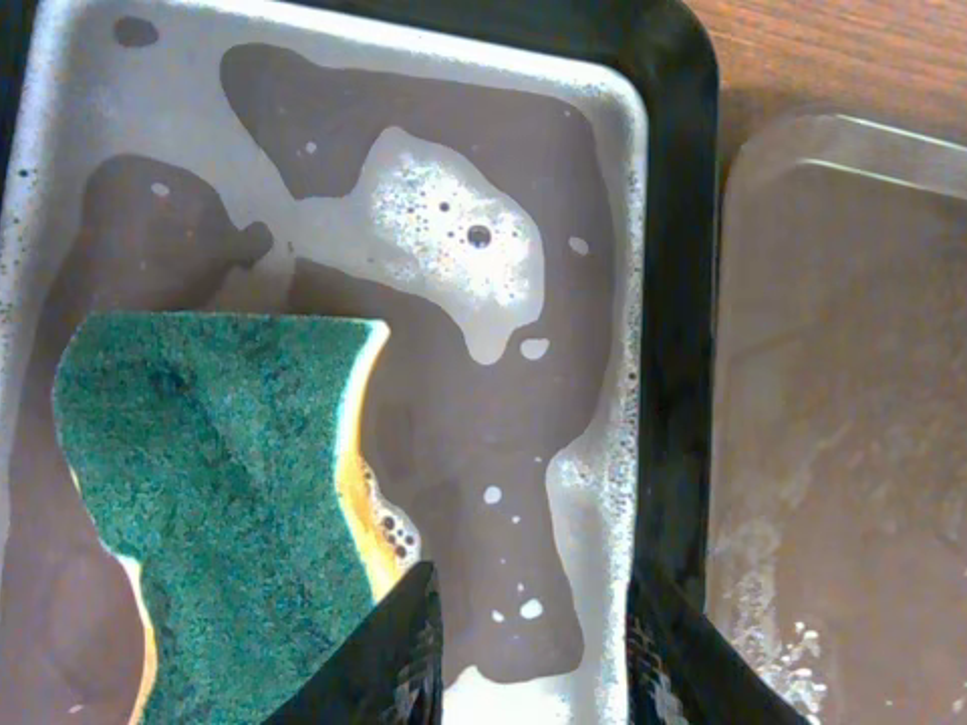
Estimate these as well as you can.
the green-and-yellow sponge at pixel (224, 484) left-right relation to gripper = Left.
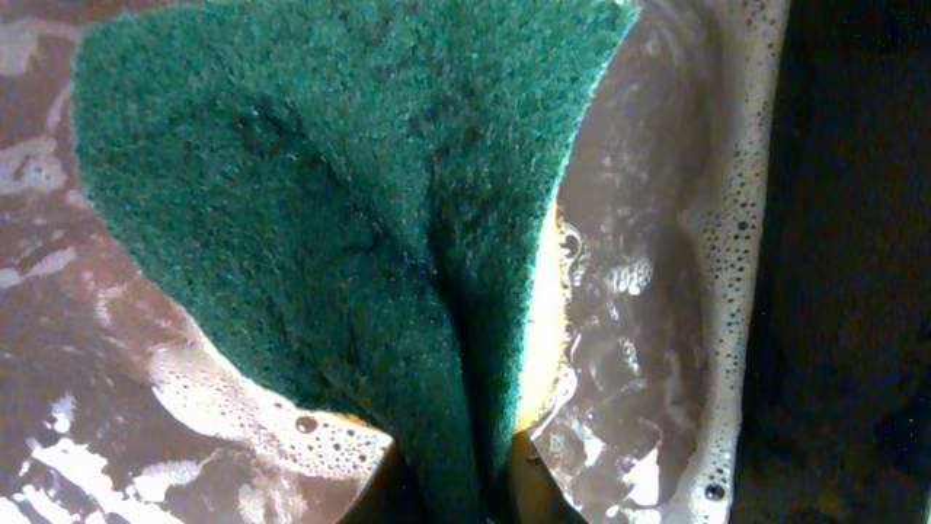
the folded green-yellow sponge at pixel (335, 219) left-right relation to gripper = Left.
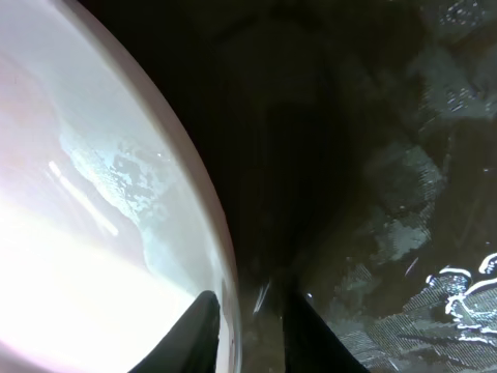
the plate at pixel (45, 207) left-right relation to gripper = Left.
